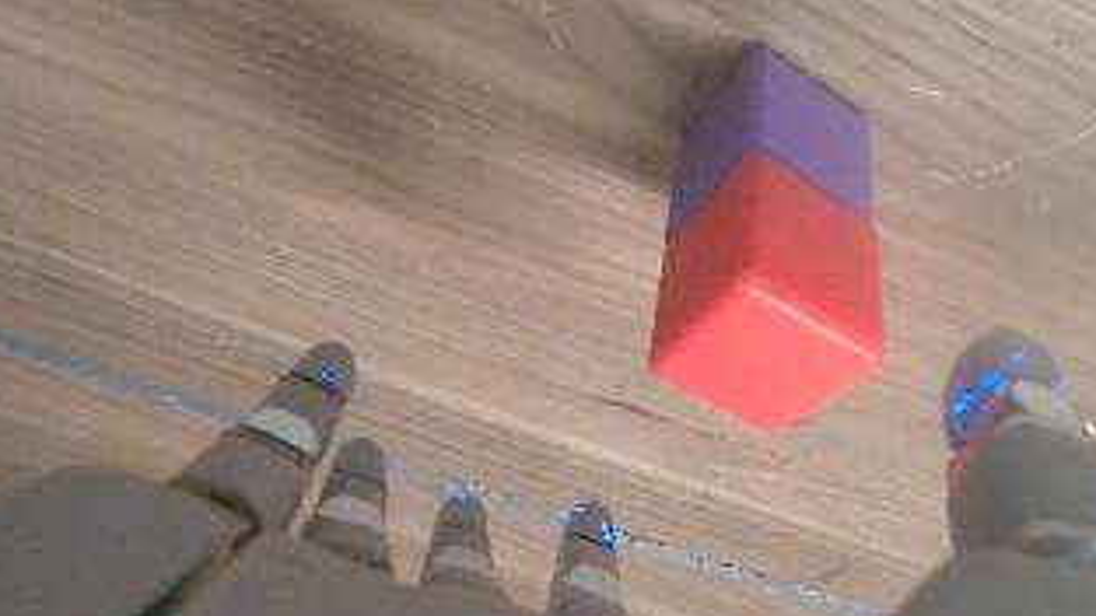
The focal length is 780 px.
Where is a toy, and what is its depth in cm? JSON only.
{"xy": [775, 239], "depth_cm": 17.0}
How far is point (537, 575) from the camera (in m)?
0.516
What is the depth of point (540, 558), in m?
0.497
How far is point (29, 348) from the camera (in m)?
0.401
